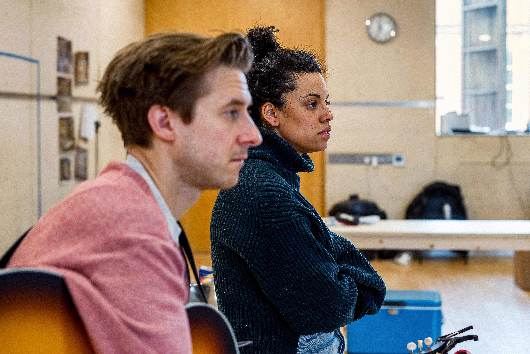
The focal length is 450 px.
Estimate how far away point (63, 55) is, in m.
3.19
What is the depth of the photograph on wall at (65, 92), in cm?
320.5
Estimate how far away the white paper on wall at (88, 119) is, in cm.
350.6
